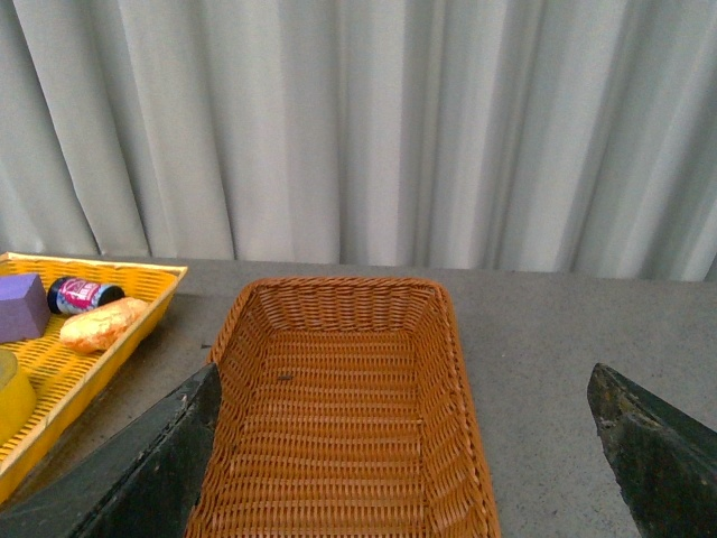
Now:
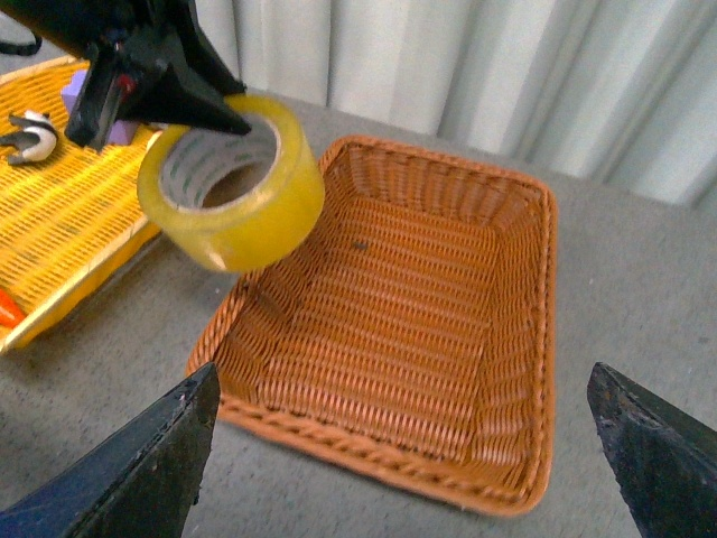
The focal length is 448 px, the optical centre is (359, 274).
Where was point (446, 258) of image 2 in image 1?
[368, 368]
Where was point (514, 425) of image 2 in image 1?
[462, 509]
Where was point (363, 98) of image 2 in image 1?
[266, 245]
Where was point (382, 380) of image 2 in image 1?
[330, 504]
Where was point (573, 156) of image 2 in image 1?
[458, 253]
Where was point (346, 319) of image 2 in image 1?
[284, 453]
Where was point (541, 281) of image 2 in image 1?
[452, 367]
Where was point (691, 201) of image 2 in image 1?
[564, 266]
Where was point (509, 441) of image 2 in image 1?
[460, 527]
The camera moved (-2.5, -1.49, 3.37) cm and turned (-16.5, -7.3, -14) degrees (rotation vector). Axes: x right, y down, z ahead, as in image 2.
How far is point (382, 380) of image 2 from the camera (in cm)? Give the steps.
In image 1: (330, 504)
Lens distortion: small
Without the rotation = (330, 504) rotated by (16.5, 7.3, 14) degrees = (352, 353)
Shift in x = 352 − 382 = -30 px
Pixels from centre = 352 − 359 = -7 px
Depth = (focal length × move right − pixels from centre × move ahead) ÷ shift = (448 × (-2.5) − (-7) × 3.37) ÷ (-30) = (-1120 − (-23.59)) ÷ (-30) = -1096.41 ÷ (-30) = 36.5 cm
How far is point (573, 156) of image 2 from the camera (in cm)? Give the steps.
In image 1: (458, 253)
Lens distortion: small
Without the rotation = (458, 253) rotated by (16.5, 7.3, 14) degrees = (545, 151)
Shift in x = 545 − 573 = -28 px
Pixels from centre = 545 − 359 = 186 px
Depth = (focal length × move right − pixels from centre × move ahead) ÷ shift = (448 × (-2.5) − 186 × 3.37) ÷ (-28) = (-1120 − 626.82) ÷ (-28) = -1746.82 ÷ (-28) = 62.4 cm
